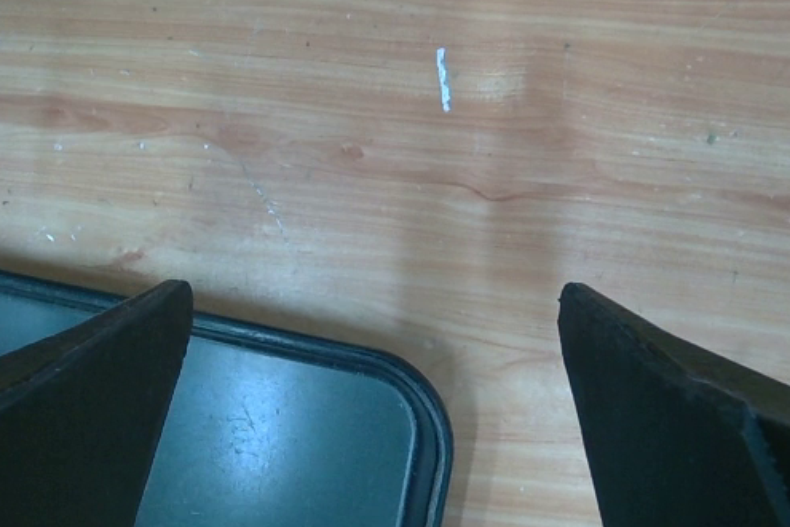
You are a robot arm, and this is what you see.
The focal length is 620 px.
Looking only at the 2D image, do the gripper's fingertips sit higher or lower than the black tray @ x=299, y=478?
higher
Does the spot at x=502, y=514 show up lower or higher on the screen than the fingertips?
lower
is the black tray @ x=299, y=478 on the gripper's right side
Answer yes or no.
no
